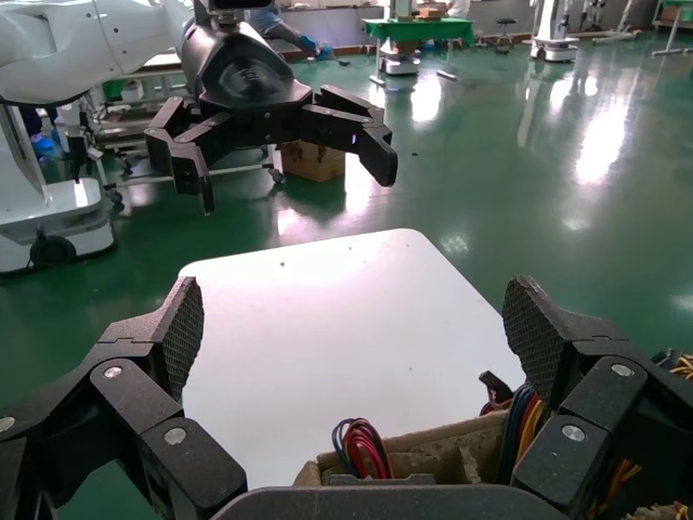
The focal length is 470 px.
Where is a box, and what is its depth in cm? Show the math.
Pixel: (315, 163)
Edges: (282, 155), (345, 170)
Size in the image = √((345 − 282)² + (170 − 155)²) = 65 px
Real size ≈ 45.3 cm
Distance from the camera = focal length × real size / size in the image = 470 × 45.3 / 65 = 327.6 cm
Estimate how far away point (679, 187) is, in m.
2.951
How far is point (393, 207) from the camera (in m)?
2.841
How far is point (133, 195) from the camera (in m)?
3.070
